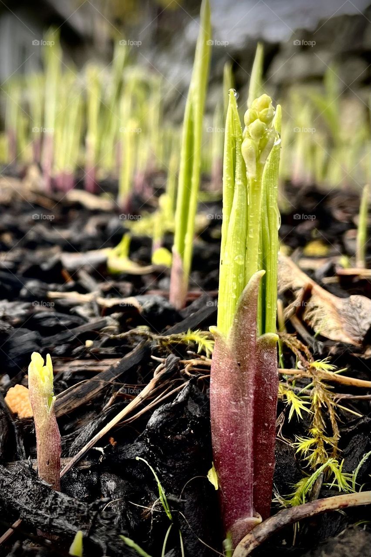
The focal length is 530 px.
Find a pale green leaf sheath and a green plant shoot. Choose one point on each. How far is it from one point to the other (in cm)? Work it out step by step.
Pale green leaf sheath: at (233, 221), depth ≈ 11.9 cm
Green plant shoot: at (243, 317), depth ≈ 11.8 cm
Gap in the image plane ≈ 2.2 cm
Depth gap = 11.9 − 11.8 = 0.1 cm
Total distance = √(gap in the image plane² + depth gap²) = √(2.2² + 0.1²) = 2.2 cm
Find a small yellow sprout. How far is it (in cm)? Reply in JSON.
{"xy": [45, 419], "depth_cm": 12.4}
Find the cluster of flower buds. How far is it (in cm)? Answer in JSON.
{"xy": [258, 135], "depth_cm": 11.3}
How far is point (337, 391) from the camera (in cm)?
15.4
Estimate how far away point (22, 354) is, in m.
0.172
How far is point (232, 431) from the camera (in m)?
0.120
